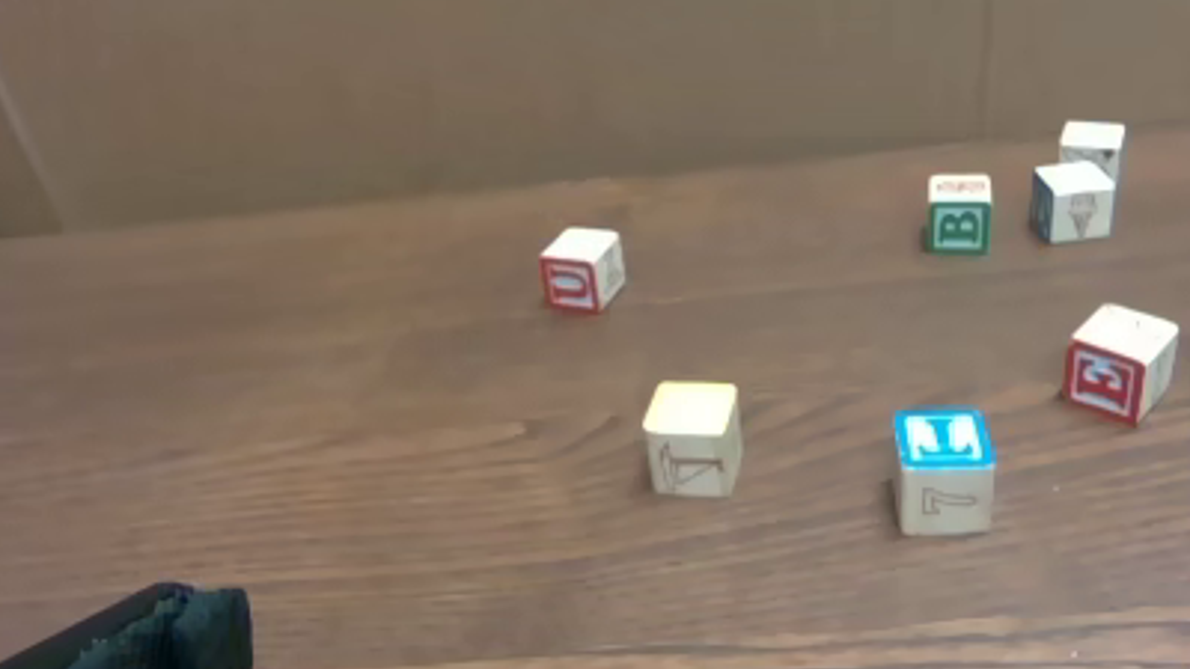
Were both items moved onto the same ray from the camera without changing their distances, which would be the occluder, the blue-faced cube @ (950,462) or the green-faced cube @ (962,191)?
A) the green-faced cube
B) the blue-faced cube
B
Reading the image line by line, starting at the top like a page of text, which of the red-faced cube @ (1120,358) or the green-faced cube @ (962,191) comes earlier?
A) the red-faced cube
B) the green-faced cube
B
